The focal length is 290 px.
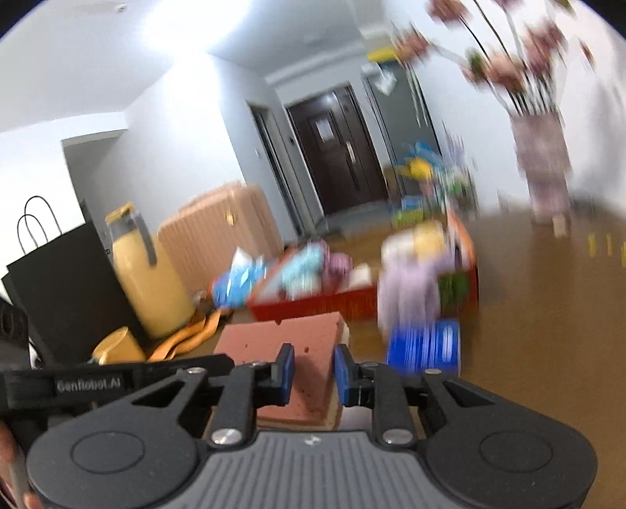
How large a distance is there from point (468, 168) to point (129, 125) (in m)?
3.797

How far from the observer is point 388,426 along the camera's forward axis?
61 mm

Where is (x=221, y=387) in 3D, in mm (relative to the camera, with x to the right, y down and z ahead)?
(-30, 33, 86)

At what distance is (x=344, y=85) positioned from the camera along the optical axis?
396.3 cm

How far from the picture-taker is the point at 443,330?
28.5 cm

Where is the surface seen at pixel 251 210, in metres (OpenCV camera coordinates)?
(-0.151, -0.173, 0.676)

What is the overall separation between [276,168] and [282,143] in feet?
2.050

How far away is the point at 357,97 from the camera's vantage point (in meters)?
4.015

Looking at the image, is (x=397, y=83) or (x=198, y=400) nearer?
(x=198, y=400)

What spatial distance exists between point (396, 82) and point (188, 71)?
2.236m

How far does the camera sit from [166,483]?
0.038m

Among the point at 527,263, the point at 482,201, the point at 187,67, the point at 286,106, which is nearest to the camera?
the point at 527,263

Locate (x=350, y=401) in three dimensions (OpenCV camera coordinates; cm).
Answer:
(1.2, 4.1, 9.3)

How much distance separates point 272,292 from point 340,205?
4.661m

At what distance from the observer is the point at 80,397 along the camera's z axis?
0.518 ft

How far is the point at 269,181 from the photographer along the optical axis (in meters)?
3.363

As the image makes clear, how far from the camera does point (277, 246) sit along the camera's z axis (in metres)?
0.764

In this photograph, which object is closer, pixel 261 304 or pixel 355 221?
pixel 261 304

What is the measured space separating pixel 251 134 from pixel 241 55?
1.178 meters

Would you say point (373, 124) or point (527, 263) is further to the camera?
point (373, 124)

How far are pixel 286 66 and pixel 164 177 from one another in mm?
2666

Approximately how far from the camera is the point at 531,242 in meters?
0.417

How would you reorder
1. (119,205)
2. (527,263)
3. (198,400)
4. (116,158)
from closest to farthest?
(198,400)
(527,263)
(116,158)
(119,205)
